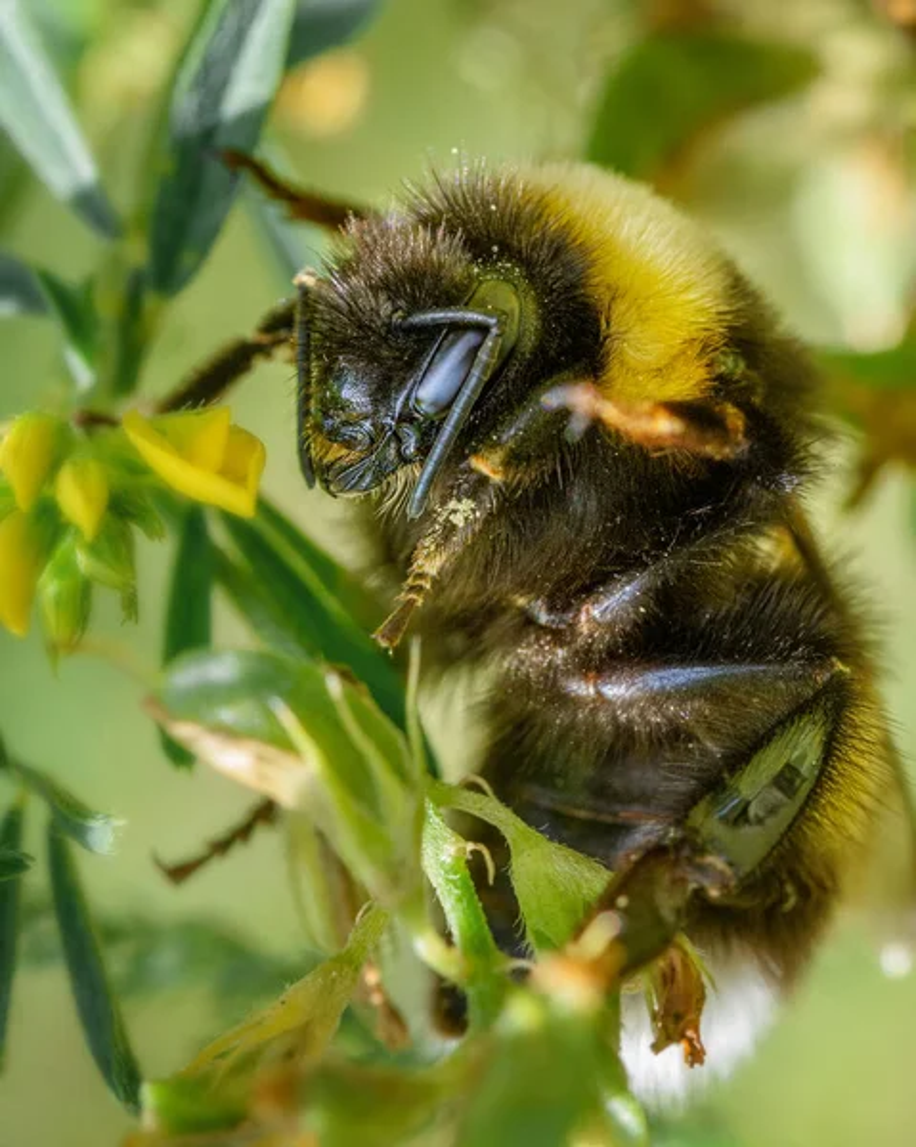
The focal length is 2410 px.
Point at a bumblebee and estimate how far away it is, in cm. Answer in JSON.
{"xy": [609, 555], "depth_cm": 4.4}
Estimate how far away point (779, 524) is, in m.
0.05
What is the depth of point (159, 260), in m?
0.05
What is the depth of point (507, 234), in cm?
4.3
